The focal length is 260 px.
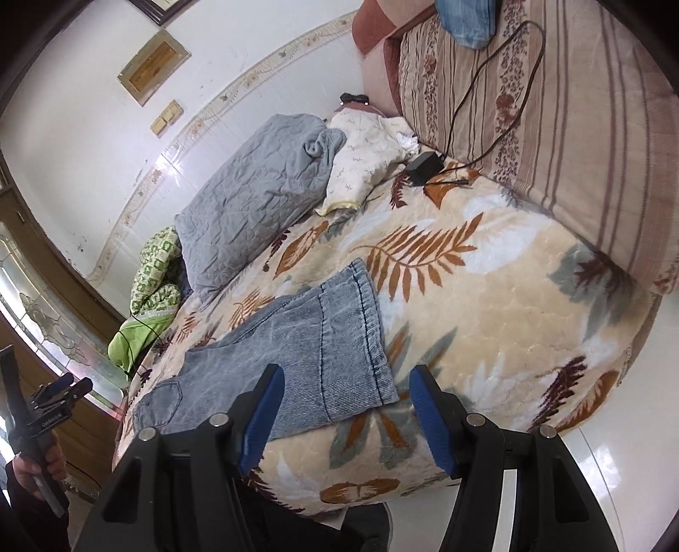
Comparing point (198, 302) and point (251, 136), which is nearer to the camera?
point (251, 136)

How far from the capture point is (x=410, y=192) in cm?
41.5

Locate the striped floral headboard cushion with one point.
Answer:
(551, 127)

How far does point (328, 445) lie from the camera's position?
8.85 inches

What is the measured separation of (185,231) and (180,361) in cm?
46.2

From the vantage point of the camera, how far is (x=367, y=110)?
71.7cm

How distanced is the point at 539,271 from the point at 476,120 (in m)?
0.27

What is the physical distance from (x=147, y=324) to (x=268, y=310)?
0.71 m

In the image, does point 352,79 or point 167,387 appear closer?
point 167,387

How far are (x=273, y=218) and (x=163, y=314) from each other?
1.897 feet

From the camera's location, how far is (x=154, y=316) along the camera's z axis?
0.78 metres

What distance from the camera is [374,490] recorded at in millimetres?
272

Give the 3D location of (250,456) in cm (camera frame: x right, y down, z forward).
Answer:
(-3.0, 4.9, 6.7)

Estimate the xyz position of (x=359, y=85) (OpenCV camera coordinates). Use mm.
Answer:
(63, -884, 810)

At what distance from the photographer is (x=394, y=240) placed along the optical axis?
0.35m

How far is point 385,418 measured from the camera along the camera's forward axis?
0.689 feet

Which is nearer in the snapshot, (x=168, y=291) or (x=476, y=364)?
(x=476, y=364)

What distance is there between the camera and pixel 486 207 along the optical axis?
26.6 cm
